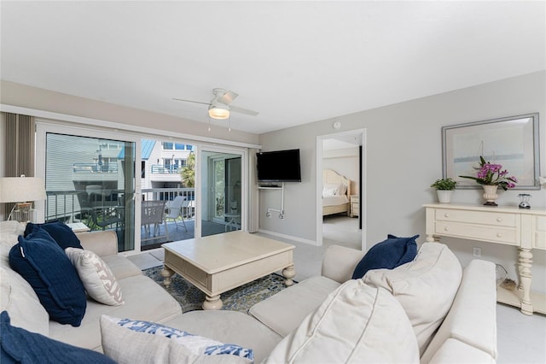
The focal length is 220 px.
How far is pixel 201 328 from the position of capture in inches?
47.2

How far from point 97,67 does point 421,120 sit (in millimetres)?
3881

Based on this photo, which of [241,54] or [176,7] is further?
[241,54]

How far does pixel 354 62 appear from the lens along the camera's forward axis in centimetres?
214

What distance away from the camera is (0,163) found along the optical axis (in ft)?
8.16

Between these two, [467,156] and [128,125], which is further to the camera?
[128,125]

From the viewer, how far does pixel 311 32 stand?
1.71 metres

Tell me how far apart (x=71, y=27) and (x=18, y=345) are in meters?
2.18

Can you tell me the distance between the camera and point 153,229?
4.61 meters

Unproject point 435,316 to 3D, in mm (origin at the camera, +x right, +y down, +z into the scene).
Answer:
(617, 510, 850)

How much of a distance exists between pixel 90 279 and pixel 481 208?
3.30m

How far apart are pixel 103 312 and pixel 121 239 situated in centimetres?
262

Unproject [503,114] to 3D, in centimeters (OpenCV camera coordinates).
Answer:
(256, -75, 249)

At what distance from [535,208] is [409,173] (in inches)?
47.7

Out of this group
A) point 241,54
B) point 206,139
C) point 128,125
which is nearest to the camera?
point 241,54

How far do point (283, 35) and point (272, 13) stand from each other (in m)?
0.24

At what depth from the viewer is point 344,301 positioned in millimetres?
632

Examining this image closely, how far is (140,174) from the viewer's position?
3.57 meters

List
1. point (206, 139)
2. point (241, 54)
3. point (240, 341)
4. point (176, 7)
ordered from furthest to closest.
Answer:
1. point (206, 139)
2. point (241, 54)
3. point (176, 7)
4. point (240, 341)

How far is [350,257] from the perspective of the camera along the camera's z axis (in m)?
1.77

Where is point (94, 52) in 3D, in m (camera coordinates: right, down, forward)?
(-1.60, -1.16, 2.00)

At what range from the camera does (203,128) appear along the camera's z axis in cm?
432

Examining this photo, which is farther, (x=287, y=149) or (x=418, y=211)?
(x=287, y=149)
